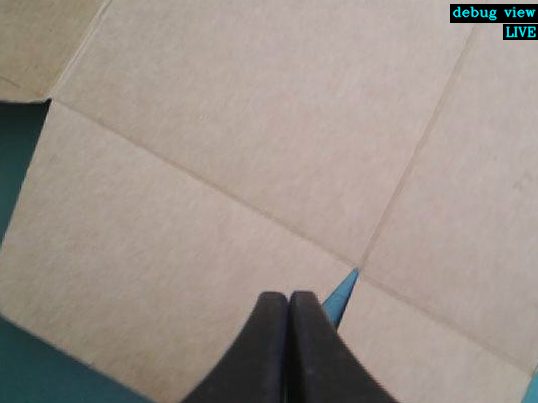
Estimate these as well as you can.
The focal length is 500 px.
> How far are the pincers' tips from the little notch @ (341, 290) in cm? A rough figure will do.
about 14 centimetres
